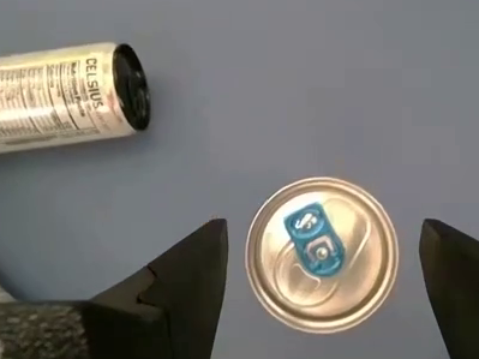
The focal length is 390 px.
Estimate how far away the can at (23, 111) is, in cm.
22.9
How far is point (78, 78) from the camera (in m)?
0.217
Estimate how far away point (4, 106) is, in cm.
21.6
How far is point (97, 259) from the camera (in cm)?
26.2
